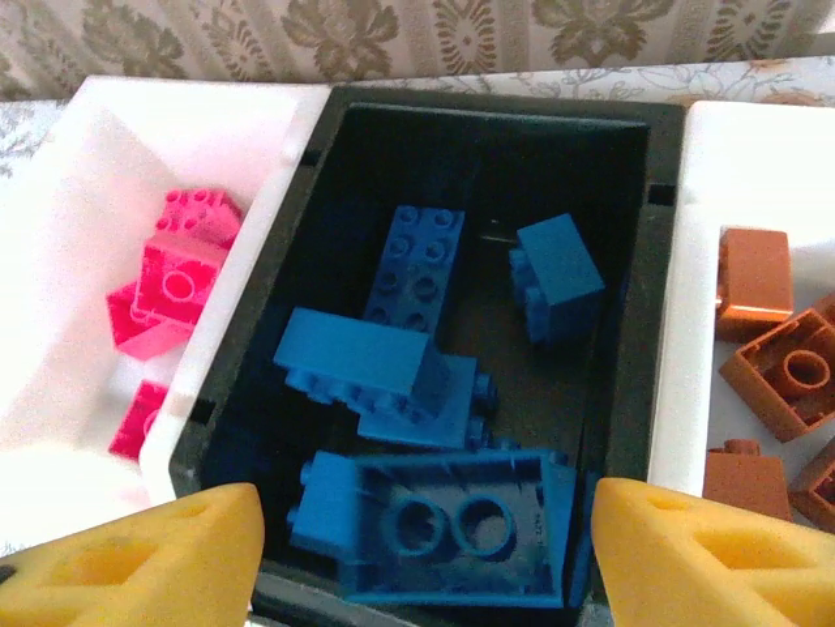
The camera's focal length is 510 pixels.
1. Turning the camera which way, left or right, would succeed in moving the brown-orange lego at pixel (754, 299) toward the centre of the frame?
right
2. Would a rightward swipe starting at the brown-orange lego at pixel (754, 299), as seen by the camera, head toward the blue lego at pixel (557, 284)?
no
